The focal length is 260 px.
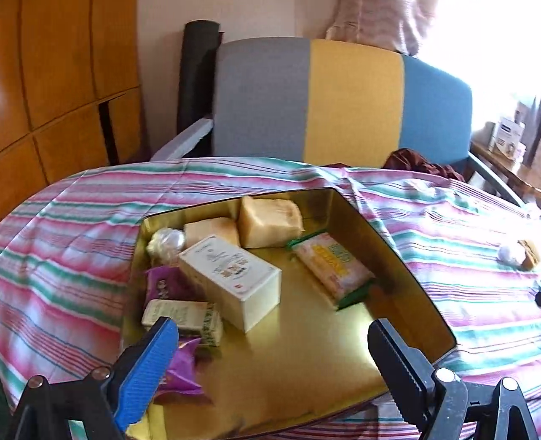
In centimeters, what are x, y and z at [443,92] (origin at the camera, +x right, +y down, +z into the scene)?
(72.3, -56.5, 82.5)

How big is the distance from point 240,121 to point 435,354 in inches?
39.21

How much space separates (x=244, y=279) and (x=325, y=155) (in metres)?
0.864

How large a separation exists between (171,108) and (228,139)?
0.511m

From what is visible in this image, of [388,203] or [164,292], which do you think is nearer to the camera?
[164,292]

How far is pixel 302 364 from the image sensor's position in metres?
0.210

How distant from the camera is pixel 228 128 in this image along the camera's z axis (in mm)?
1007

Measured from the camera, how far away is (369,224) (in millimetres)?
300

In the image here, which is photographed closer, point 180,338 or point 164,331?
point 164,331

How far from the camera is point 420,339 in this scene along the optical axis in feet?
0.704

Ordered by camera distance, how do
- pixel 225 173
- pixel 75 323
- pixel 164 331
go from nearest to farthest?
pixel 164 331 < pixel 75 323 < pixel 225 173

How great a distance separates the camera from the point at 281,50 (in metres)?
0.872

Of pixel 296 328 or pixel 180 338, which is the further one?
pixel 296 328

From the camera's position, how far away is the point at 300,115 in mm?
947

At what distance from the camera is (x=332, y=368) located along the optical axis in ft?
0.677

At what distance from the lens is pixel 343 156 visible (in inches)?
38.85

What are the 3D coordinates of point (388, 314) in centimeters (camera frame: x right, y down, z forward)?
(13.2, 10.2, 25.2)

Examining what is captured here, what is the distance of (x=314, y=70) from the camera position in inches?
34.57

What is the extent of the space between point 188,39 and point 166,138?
592 mm

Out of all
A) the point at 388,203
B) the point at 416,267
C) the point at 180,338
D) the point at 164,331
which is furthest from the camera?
the point at 388,203

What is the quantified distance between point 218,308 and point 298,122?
87.2 cm

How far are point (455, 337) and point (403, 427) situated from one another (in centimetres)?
9.2

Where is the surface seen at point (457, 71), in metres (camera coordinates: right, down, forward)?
(1.017, -0.857, 0.973)
